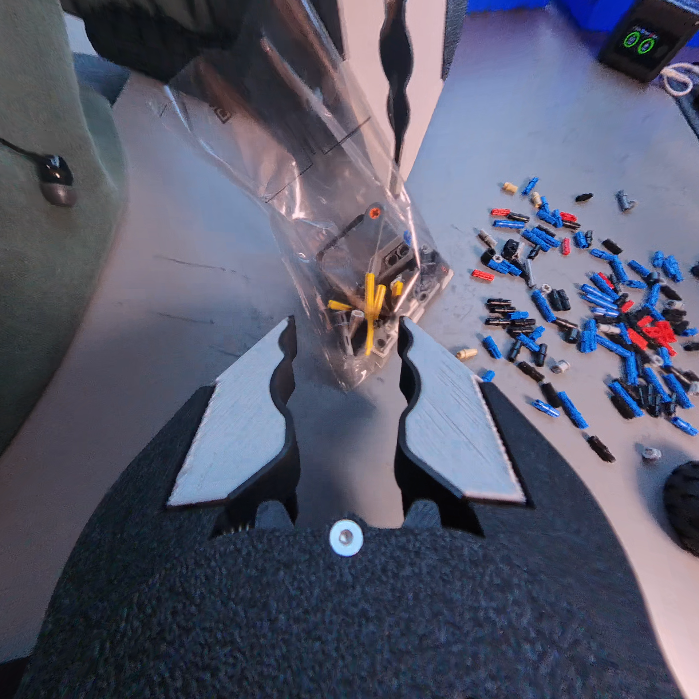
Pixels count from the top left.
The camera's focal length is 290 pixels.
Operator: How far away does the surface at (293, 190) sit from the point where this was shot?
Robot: Close to 12.3 centimetres.
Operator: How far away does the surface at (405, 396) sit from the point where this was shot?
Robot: Close to 11.1 centimetres.
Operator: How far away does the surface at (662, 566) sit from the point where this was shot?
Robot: Close to 15.8 centimetres.
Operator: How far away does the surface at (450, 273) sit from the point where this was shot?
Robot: Close to 19.0 centimetres.
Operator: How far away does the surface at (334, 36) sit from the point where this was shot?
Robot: Close to 14.2 centimetres.
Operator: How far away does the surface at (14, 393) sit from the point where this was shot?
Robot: Close to 13.3 centimetres.
